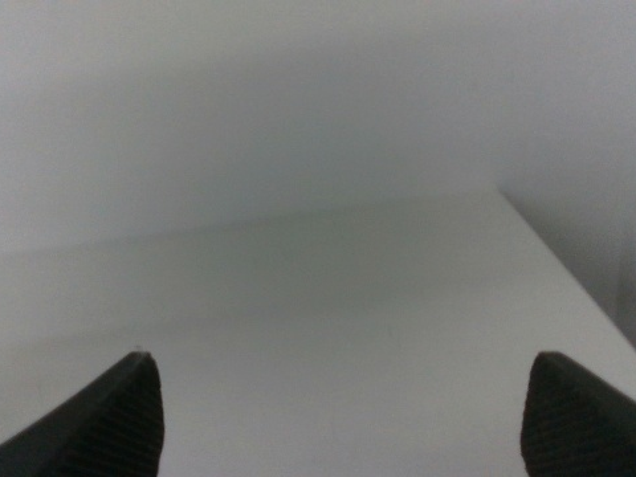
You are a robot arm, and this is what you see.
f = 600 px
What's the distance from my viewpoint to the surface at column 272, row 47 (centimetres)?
Around 56.6 cm.
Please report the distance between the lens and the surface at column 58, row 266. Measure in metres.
I'd estimate 0.574 m.
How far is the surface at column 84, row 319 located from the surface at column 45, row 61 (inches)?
My estimate is 9.6 in.
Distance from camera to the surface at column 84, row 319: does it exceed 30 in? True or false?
false
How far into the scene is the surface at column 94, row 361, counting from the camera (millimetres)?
Roughly 449 mm from the viewpoint.
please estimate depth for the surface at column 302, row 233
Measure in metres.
Close to 0.588 m.
